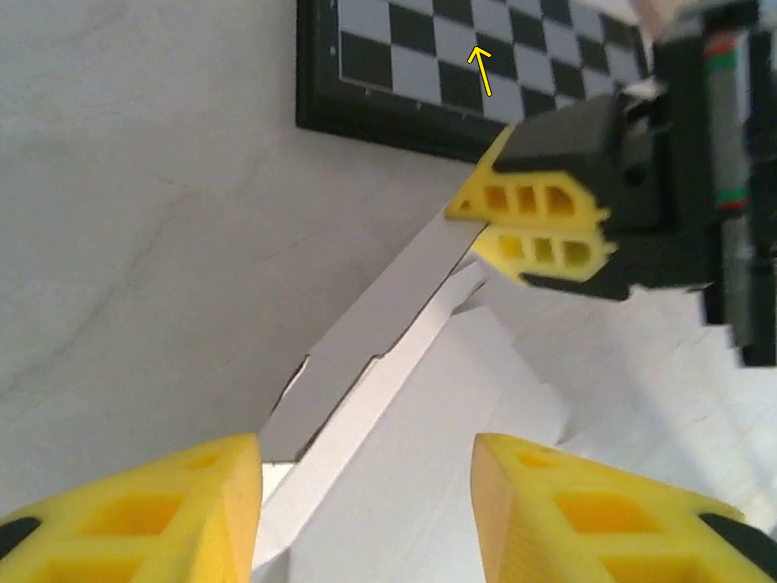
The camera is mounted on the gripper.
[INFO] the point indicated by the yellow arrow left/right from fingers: right 91 mm
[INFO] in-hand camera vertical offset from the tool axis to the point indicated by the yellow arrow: up 43 mm
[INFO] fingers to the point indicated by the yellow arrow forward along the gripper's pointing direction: 381 mm
